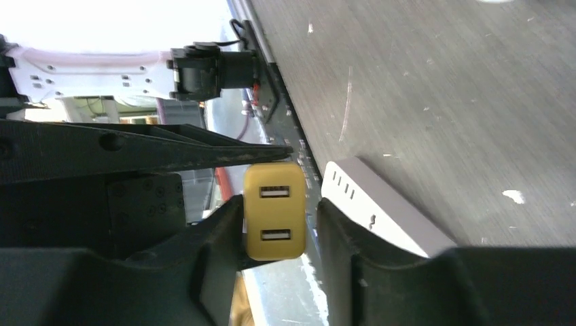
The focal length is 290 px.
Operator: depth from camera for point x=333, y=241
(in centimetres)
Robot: About 9 centimetres.
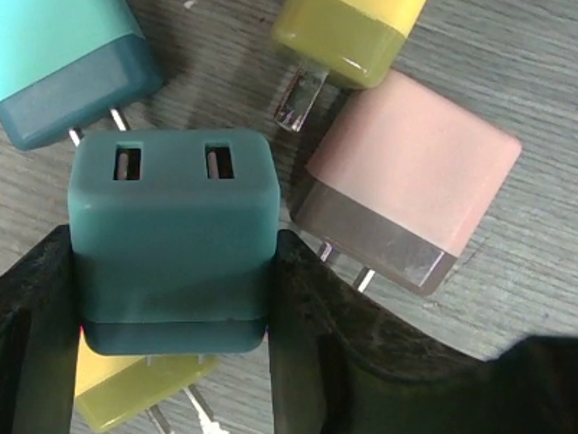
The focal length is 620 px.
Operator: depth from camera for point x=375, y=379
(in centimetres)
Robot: About 7 centimetres.
